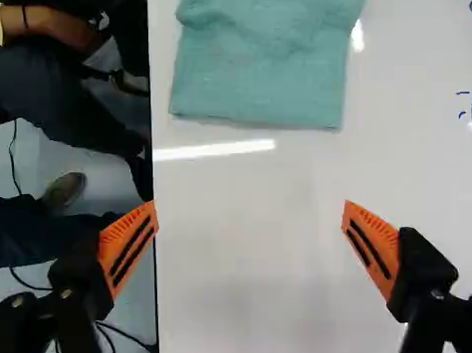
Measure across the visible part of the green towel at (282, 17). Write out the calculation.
Real size ≈ 16.8 cm
Endpoints: (177, 7), (354, 25)
Size in pixels = √((354 − 177)² + (25 − 7)²) = 178 px
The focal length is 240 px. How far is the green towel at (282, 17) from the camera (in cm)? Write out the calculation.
Depth = focal length × real size / size in pixels = 240 × 16.8 / 178 = 22.7 cm
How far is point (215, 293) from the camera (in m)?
0.197
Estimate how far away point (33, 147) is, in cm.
109.6
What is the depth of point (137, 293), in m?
0.947
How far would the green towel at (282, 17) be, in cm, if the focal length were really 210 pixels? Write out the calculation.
Depth = focal length × real size / size in pixels = 210 × 16.8 / 178 = 19.8 cm
